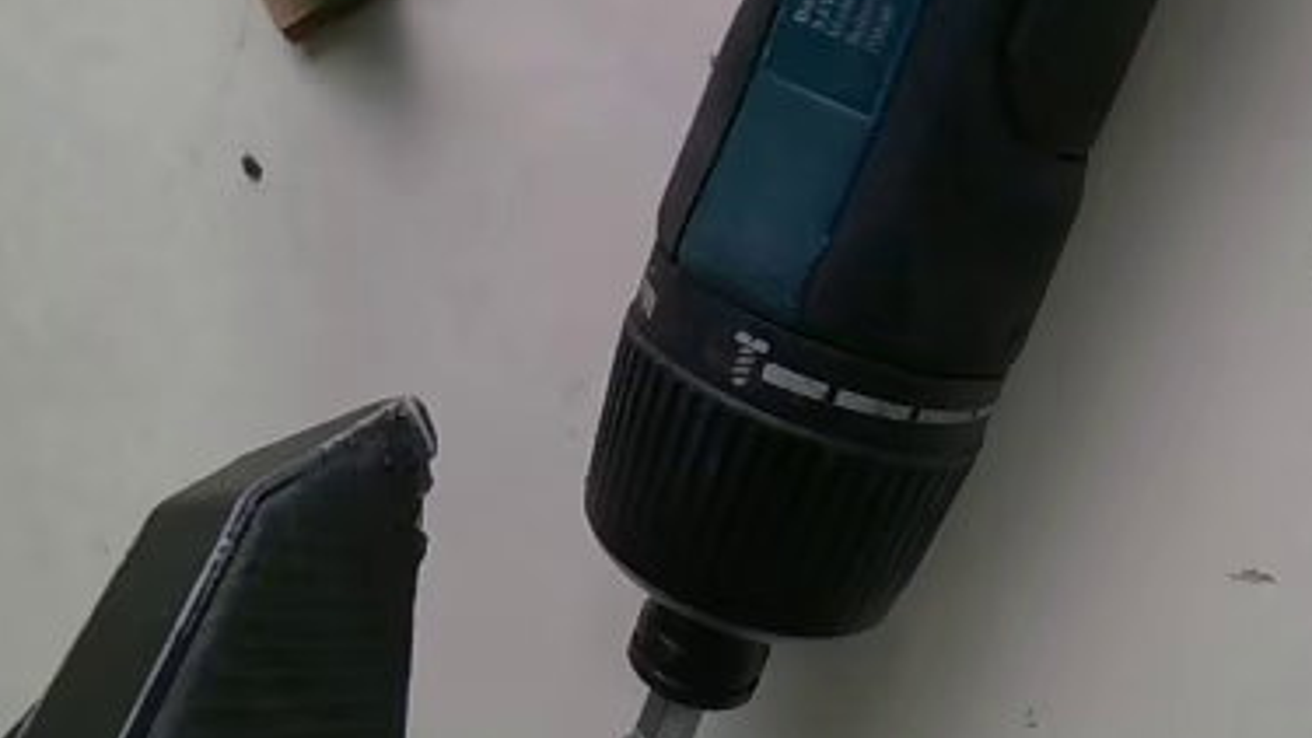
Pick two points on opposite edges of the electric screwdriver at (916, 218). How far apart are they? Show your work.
True size ≈ 3.6 cm
Endpoints: (694, 125), (1049, 274)
Size in pixels = √((1049 − 694)² + (274 − 125)²) = 385 px
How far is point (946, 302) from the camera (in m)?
0.123
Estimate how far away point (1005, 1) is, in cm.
11.5
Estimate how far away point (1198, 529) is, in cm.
14.4
